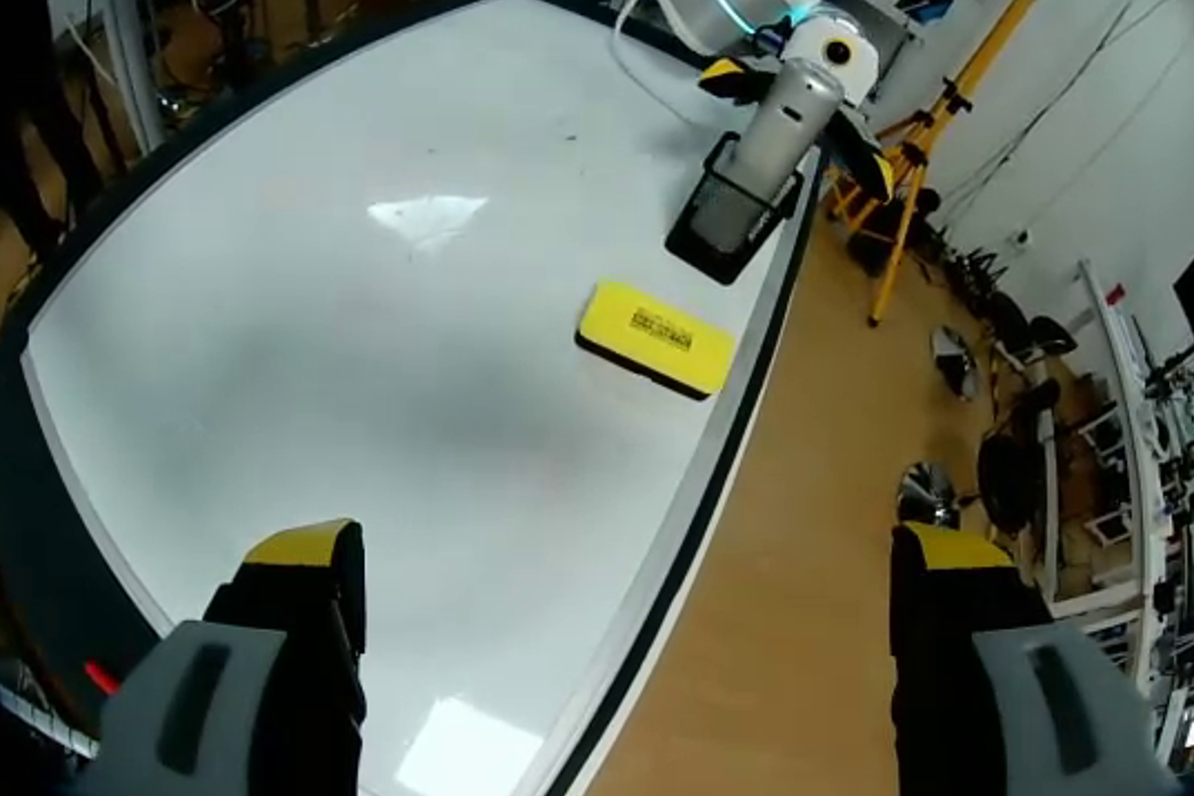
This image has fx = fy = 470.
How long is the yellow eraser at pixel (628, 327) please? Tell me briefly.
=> The physical length of the yellow eraser at pixel (628, 327) comes to roughly 10.9 centimetres.
